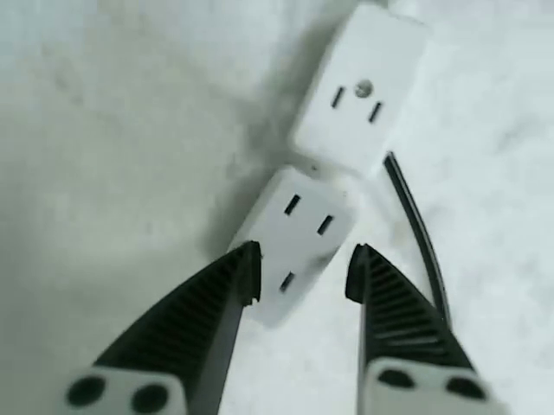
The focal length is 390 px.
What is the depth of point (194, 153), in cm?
14.5
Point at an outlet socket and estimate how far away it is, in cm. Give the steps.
Location: (299, 226)
Edge pixels: (247, 217), (323, 268)
Size in the image = sqrt((323 - 247)^2 + (268 - 217)^2) = 92 px
Real size: about 3.2 cm
Distance = focal length * real size / size in the image = 390 * 3.2 / 92 = 13.6 cm
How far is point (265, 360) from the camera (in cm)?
15.1
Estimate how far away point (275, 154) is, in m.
0.143
